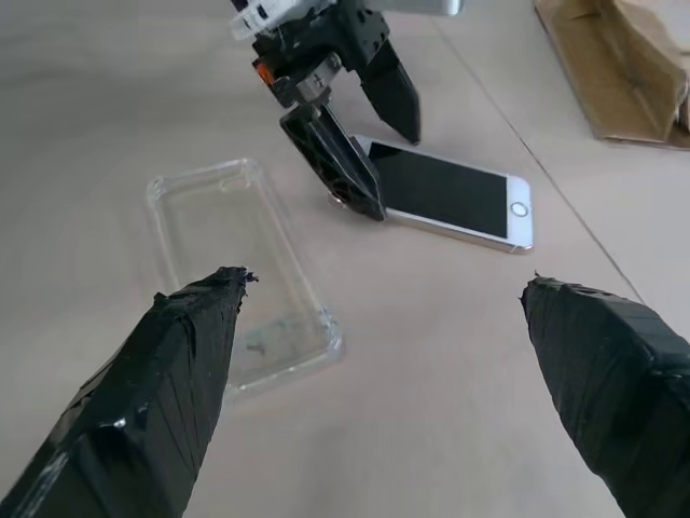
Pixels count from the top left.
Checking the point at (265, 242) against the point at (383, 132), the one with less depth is the point at (265, 242).
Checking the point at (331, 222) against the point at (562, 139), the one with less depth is the point at (331, 222).
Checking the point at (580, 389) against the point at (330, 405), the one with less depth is the point at (580, 389).
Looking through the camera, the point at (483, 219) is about 25cm away.
